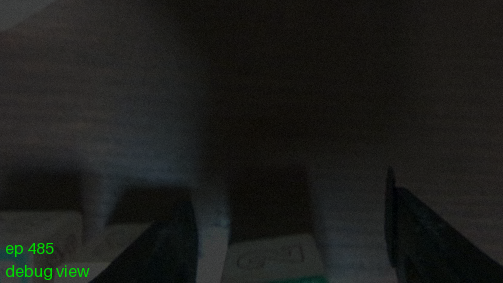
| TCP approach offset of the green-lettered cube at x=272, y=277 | 0.2 inches. |
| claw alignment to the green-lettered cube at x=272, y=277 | Left 0.1 inches and down 0.9 inches. |
